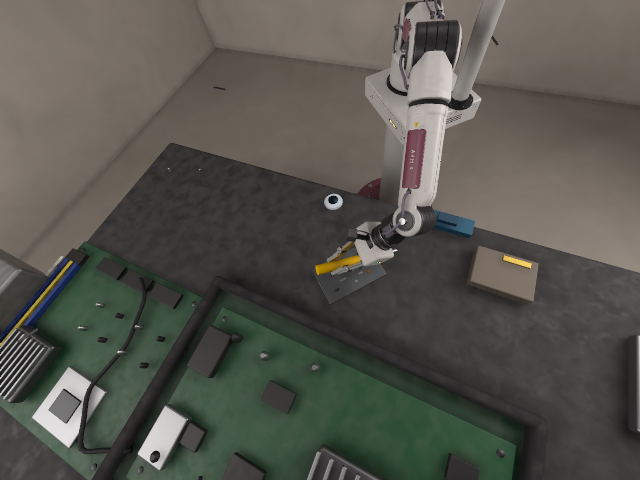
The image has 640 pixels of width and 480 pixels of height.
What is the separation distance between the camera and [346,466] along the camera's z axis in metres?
0.605

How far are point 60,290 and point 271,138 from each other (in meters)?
1.676

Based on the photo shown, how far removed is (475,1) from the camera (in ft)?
5.825

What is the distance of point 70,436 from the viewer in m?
0.750

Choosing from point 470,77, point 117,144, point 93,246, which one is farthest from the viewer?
point 117,144

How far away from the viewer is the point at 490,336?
29.14 inches

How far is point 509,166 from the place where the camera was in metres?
1.807

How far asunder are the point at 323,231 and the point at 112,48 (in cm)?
242.4

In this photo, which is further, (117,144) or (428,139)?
(117,144)

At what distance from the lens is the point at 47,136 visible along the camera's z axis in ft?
6.277

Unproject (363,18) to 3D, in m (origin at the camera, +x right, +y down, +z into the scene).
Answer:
(0.335, -1.705, 2.124)

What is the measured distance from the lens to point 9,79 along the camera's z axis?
167.0 centimetres

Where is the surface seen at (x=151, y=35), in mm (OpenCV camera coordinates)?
(-1416, -1719, 2319)

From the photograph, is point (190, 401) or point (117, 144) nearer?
point (190, 401)

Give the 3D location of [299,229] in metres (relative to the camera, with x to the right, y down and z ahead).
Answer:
(-0.072, -0.037, 0.966)

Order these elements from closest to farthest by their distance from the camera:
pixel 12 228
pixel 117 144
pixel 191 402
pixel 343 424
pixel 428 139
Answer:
pixel 428 139 → pixel 343 424 → pixel 191 402 → pixel 12 228 → pixel 117 144

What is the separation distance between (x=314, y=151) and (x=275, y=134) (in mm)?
391

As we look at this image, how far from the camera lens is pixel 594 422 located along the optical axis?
2.081 feet

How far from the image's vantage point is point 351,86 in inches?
93.21

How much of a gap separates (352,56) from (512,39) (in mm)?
1182

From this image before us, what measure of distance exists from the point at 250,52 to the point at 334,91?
1.133 metres

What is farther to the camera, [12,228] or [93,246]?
[12,228]

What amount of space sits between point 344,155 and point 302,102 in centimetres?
72.1
